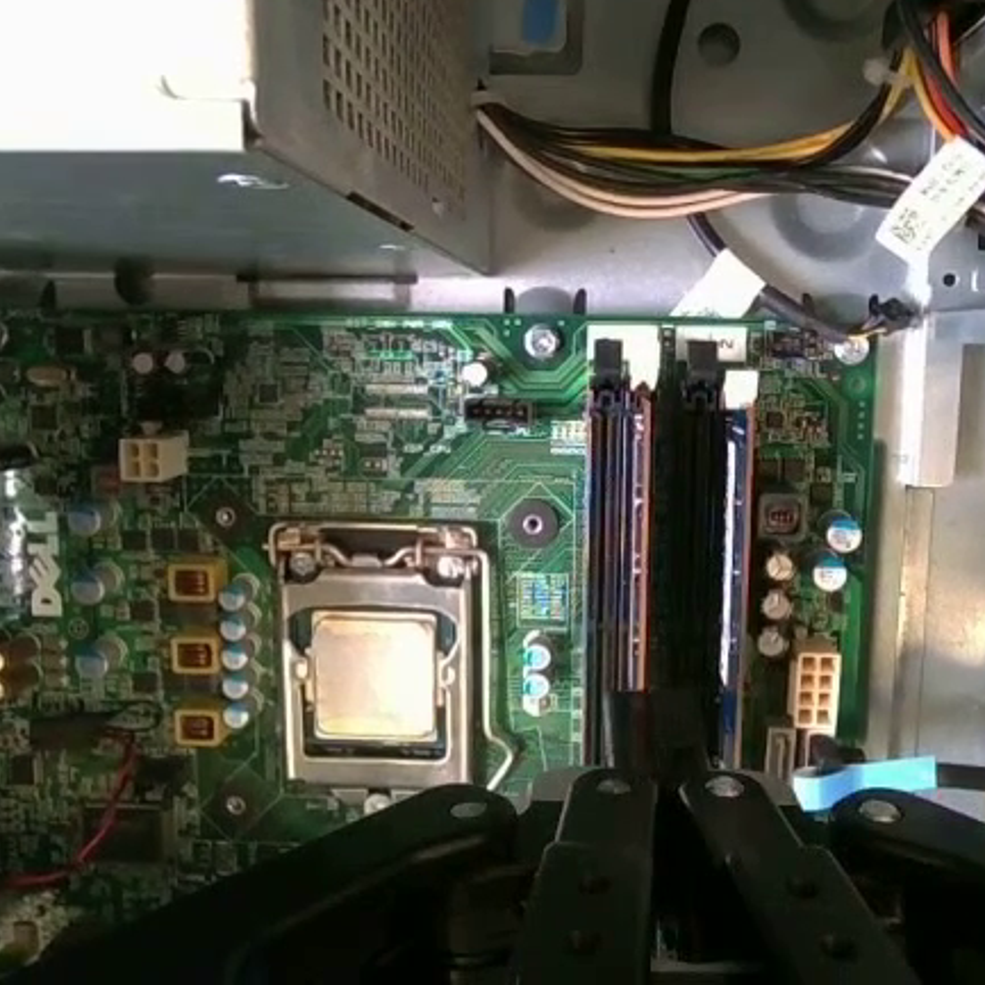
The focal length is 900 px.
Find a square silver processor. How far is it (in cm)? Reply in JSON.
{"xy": [374, 660], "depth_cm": 21.7}
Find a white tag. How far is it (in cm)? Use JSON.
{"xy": [958, 171], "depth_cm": 17.7}
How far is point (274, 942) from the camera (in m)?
0.08
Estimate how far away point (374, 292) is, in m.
0.21
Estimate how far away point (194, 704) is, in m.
0.22
